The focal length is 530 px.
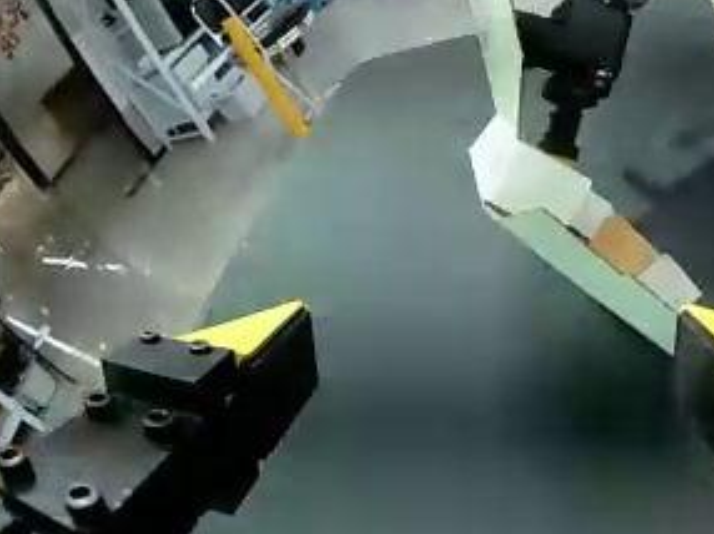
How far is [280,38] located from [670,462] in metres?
1.812

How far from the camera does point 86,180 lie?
4.235m

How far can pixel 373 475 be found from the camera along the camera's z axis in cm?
44.6

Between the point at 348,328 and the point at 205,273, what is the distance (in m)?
1.891

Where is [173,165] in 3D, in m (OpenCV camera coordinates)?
(-1.244, -0.594, 3.349)

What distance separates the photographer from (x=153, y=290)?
8.167 feet

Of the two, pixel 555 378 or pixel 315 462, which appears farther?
pixel 315 462

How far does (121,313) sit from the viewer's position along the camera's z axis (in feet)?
8.290

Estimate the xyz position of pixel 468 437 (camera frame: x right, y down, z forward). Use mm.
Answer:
(83, 146, 422)

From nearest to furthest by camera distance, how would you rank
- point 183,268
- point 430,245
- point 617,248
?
point 617,248, point 430,245, point 183,268

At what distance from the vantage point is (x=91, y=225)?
3503 mm

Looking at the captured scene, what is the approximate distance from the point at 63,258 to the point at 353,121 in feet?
10.956

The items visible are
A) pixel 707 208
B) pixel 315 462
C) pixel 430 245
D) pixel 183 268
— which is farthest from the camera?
pixel 183 268

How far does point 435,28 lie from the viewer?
2.775 meters

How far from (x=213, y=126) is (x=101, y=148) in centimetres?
175.7

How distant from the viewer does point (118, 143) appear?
422.9 centimetres

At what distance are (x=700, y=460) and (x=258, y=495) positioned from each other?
39.2cm

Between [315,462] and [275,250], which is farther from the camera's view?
[275,250]

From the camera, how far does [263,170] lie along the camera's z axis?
2.641 m

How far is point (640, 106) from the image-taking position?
53.1cm

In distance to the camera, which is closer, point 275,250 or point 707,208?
point 707,208

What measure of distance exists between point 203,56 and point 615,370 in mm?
3304

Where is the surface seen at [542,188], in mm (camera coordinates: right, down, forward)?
(92, -38, 248)
